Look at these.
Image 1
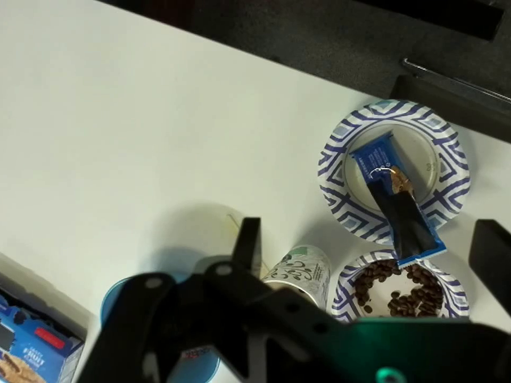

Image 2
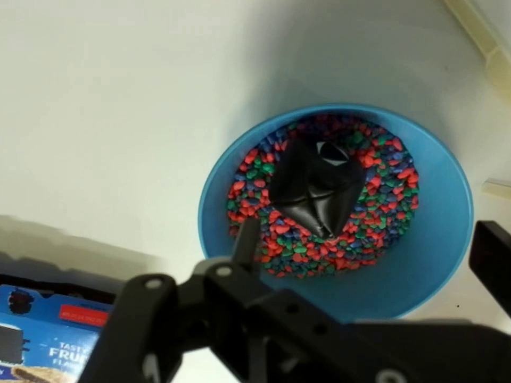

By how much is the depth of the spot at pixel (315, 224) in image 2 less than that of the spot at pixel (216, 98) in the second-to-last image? 242 millimetres
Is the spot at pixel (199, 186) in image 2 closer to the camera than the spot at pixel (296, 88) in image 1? yes
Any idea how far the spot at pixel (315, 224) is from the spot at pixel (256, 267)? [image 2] 96 millimetres
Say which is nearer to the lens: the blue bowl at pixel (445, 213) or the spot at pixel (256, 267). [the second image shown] the spot at pixel (256, 267)
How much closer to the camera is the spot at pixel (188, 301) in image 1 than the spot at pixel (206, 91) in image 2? 167 millimetres
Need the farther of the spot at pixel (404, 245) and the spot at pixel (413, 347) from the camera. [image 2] the spot at pixel (404, 245)
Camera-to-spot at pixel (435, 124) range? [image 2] 270 millimetres
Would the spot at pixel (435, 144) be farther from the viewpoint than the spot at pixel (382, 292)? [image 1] no
